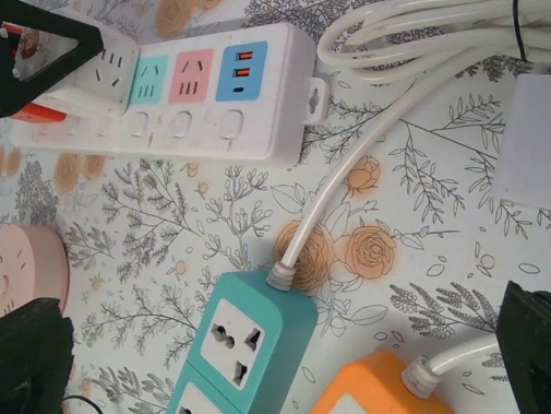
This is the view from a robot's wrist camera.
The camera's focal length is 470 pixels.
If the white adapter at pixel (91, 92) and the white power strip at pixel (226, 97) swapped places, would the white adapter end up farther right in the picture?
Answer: yes
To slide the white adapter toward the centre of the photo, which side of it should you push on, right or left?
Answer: left
